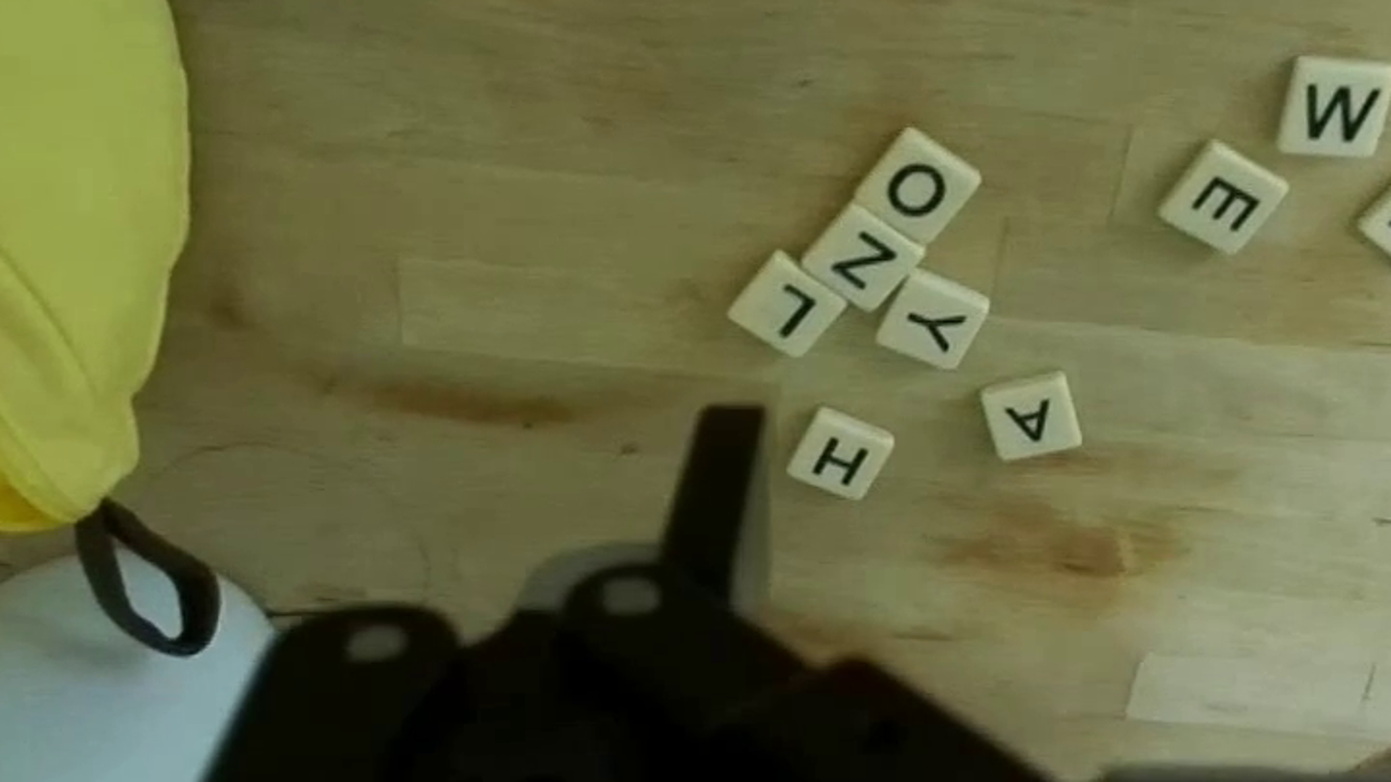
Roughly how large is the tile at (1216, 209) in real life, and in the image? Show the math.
Real size: about 1.8 cm
Edges: (1197, 239), (1249, 160)
Size in pixels = sqrt((1249 - 1197)^2 + (239 - 160)^2) = 95 px
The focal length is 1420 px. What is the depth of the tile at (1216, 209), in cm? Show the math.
Depth = focal length * real size / size in pixels = 1420 * 1.8 / 95 = 26.9 cm
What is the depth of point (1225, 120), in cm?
27.3
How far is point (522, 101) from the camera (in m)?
0.27
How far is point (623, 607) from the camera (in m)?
0.11
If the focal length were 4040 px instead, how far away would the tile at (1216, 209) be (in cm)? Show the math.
Depth = focal length * real size / size in pixels = 4040 * 1.8 / 95 = 76.5 cm
